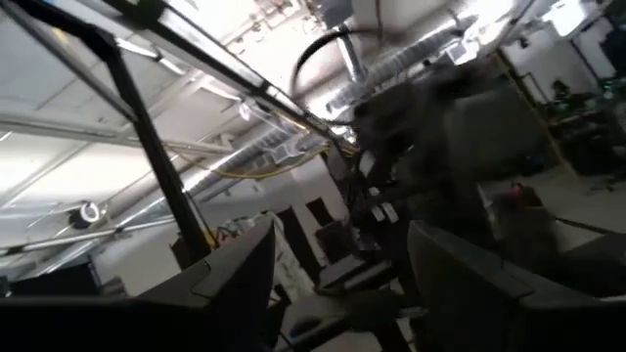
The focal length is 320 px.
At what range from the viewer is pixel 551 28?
4.633 meters

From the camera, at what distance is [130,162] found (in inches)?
169.42

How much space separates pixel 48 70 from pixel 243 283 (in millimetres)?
3174

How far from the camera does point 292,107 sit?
319.8cm

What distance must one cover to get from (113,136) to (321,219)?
3.403 meters

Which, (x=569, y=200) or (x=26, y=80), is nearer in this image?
(x=26, y=80)

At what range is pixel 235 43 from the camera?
2817 mm

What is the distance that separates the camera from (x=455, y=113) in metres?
0.189

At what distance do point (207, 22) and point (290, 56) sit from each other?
45.57 inches

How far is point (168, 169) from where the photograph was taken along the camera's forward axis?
0.714 meters

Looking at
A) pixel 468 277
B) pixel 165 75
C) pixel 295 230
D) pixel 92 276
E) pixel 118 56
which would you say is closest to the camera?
pixel 468 277

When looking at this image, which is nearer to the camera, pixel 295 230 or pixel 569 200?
pixel 569 200

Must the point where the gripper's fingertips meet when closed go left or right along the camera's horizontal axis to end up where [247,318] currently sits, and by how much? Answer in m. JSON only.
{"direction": "left", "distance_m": 0.027}

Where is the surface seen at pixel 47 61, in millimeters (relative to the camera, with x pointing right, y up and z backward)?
(-1972, 854, -2305)

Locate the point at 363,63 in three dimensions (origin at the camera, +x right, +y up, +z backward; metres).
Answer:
(0.695, 1.662, -4.601)

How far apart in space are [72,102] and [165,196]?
2.806 m

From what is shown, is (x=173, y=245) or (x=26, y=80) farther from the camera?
(x=173, y=245)

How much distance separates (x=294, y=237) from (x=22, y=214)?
3.684 m

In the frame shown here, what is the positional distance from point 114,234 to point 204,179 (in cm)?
157.5

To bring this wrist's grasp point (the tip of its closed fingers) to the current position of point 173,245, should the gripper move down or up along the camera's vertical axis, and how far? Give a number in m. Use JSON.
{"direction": "down", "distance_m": 0.785}

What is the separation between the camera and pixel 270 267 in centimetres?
9.5

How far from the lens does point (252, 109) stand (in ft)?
14.098

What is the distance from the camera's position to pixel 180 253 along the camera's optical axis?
3.617 m

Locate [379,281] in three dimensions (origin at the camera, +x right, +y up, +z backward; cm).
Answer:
(23.3, -38.1, -116.2)

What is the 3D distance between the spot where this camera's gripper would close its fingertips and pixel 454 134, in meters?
0.115

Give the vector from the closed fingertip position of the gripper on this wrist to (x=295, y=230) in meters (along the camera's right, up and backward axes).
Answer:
(-0.354, -0.903, -5.417)

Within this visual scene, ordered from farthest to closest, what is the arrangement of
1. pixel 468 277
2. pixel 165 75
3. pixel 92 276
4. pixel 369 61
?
pixel 369 61, pixel 165 75, pixel 92 276, pixel 468 277
